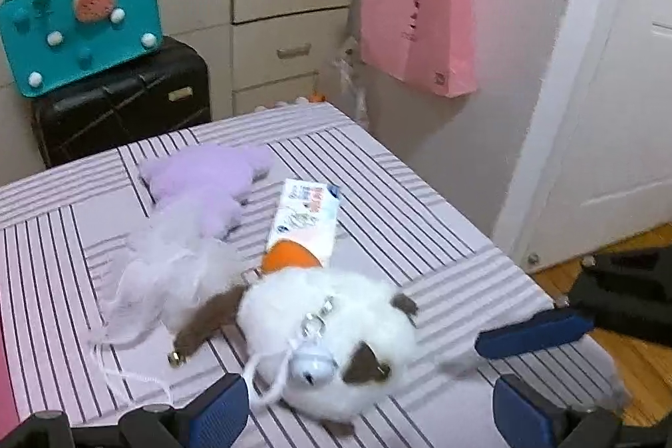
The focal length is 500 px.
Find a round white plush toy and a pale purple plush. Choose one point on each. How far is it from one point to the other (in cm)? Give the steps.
Round white plush toy: pixel (328, 337), depth ~ 21.6 cm
Pale purple plush: pixel (213, 175), depth ~ 33.9 cm
Gap across the image ~ 13.2 cm
Depth gap = 33.9 - 21.6 = 12.3 cm
Distance = sqrt(gap across the image**2 + depth gap**2) = sqrt(13.2**2 + 12.3**2) = 18.0 cm
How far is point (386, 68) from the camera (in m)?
1.060
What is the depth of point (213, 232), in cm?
30.9
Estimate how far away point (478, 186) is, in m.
1.080
